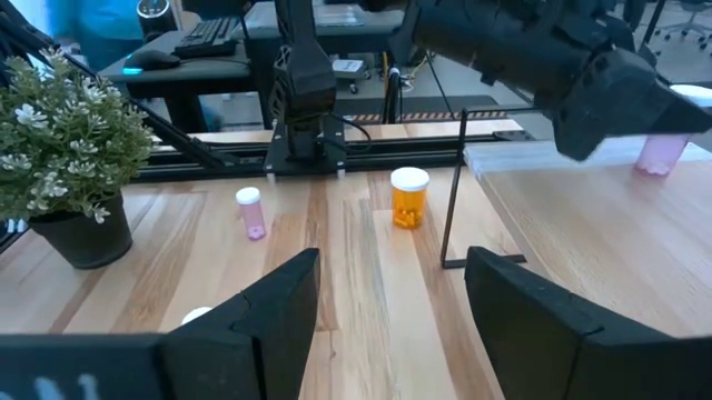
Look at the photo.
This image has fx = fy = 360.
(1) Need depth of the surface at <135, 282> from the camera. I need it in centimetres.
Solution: Around 38.8 cm.
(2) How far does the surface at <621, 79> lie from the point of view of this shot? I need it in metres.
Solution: Around 0.175 m.
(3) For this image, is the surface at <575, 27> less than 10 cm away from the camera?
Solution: No.
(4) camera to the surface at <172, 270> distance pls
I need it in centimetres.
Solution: Around 40.3 cm.
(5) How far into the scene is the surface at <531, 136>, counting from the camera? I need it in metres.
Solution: Around 0.617 m.
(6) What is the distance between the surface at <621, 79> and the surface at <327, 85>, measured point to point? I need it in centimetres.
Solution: Around 37.4 cm.
